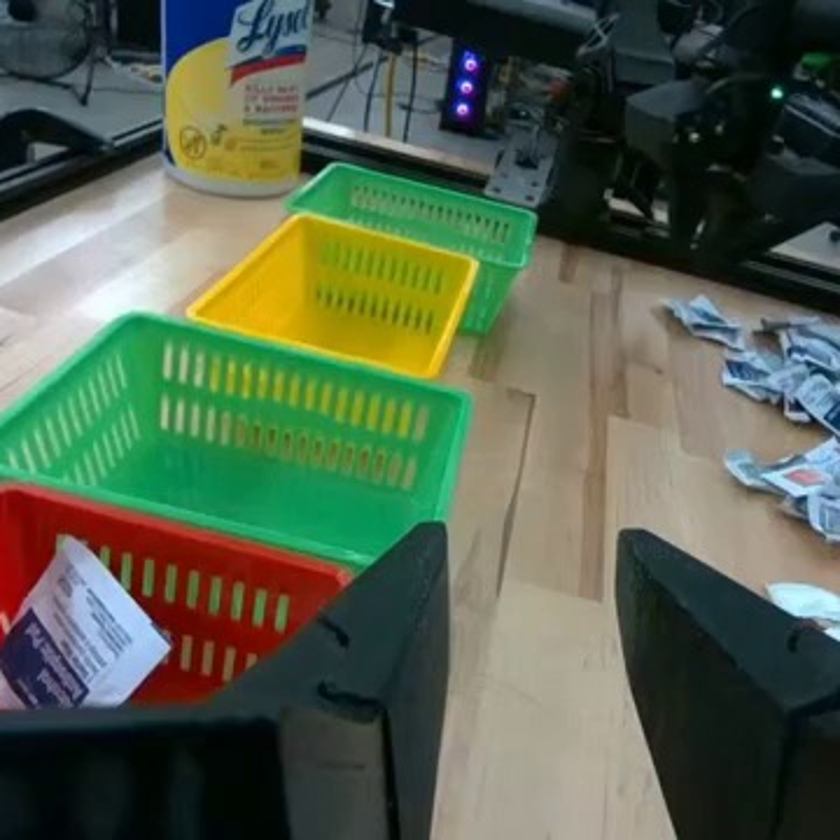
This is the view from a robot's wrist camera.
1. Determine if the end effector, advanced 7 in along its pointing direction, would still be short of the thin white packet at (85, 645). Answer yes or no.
No.
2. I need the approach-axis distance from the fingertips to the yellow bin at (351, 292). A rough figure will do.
36 cm.
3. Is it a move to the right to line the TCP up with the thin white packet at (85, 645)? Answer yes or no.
No.
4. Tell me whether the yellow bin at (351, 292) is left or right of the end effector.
Left.
